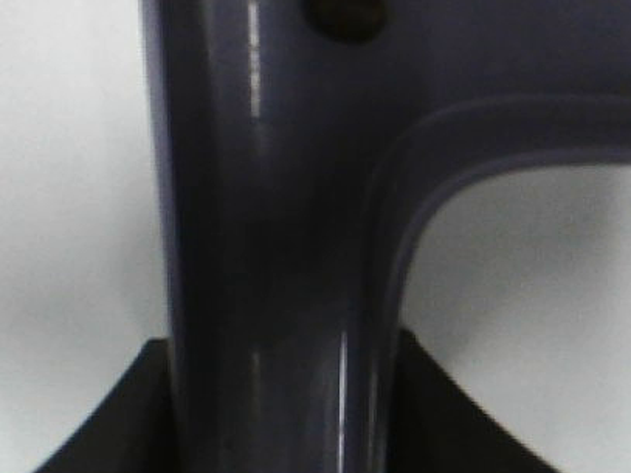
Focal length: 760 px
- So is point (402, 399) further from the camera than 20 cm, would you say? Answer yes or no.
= No
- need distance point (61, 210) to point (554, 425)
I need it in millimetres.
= 93
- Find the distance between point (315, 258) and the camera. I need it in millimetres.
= 126
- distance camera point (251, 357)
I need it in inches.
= 5
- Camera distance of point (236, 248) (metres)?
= 0.12
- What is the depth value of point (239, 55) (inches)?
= 4
